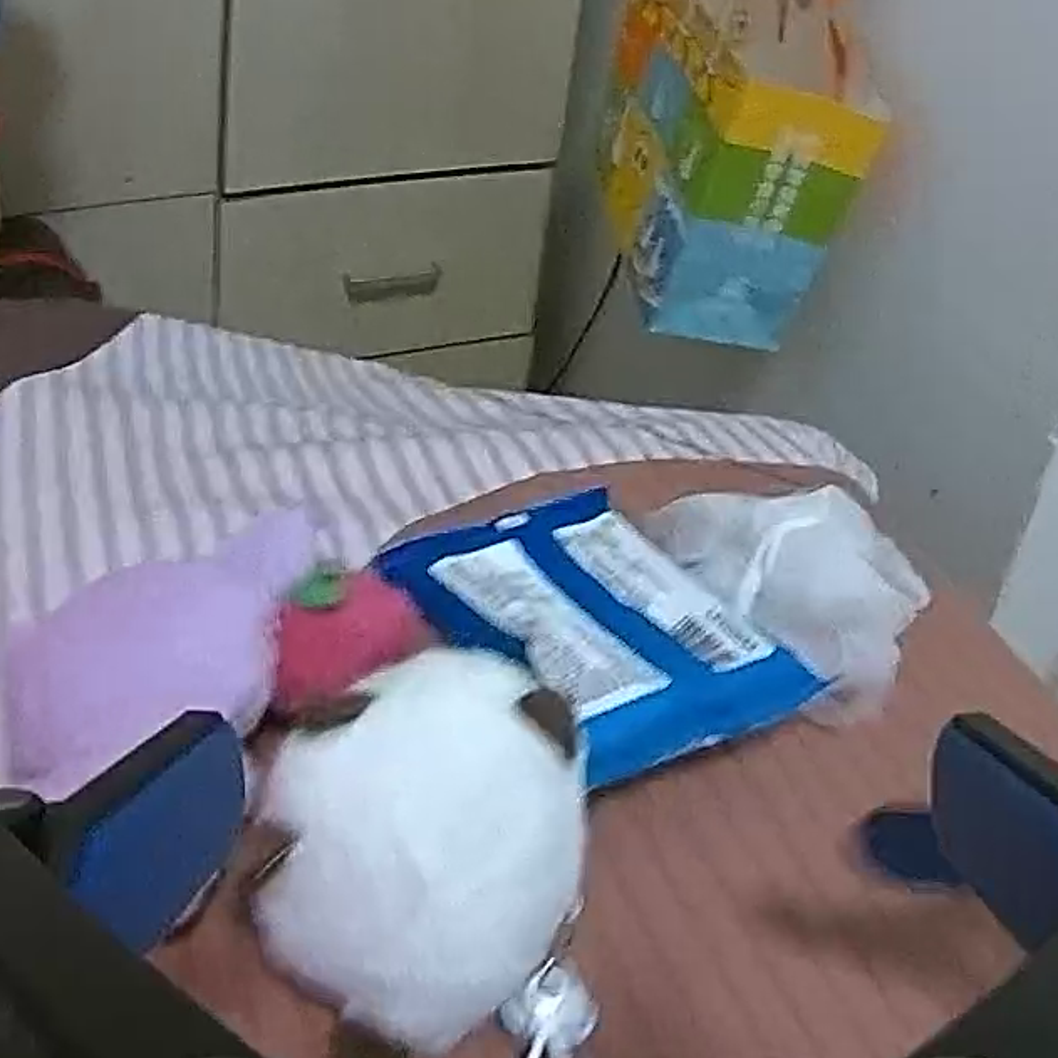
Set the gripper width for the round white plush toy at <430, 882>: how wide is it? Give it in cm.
6.9 cm
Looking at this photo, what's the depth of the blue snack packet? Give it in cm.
38.2 cm
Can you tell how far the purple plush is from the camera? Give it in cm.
29.1 cm
